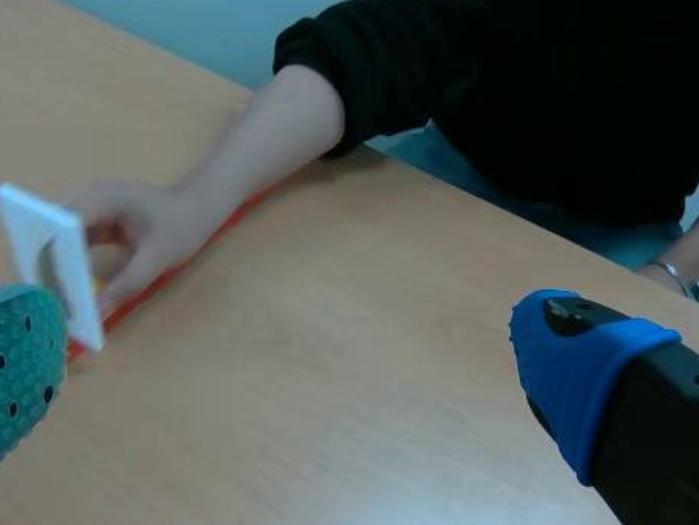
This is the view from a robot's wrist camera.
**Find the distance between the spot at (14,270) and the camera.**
It's roughly 0.477 metres from the lens.

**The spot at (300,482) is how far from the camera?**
The depth is 0.396 metres.

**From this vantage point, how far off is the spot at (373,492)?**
Roughly 0.400 metres from the viewpoint.

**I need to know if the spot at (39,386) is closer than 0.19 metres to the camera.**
yes

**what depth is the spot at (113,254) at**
Looks like 0.506 metres.

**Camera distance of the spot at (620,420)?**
Its depth is about 0.087 metres.

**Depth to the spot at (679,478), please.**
It's 0.075 metres away.

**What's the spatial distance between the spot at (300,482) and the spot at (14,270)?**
Around 0.288 metres, point to point.

